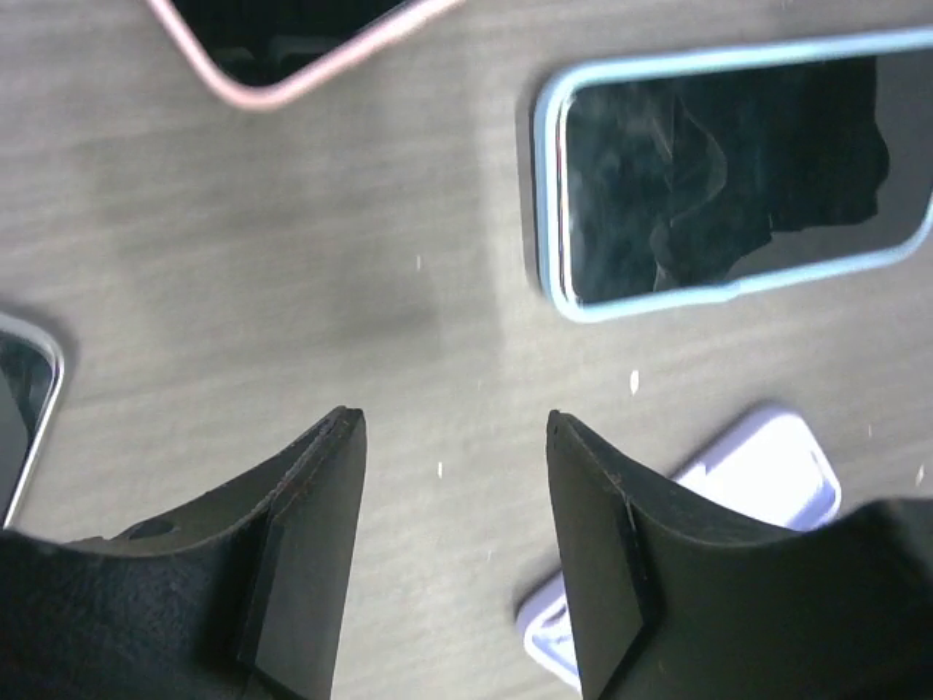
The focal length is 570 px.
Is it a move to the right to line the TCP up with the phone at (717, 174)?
yes

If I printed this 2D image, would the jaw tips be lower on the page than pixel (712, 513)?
no

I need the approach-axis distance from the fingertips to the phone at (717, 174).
7.6 cm

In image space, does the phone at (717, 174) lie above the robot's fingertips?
yes

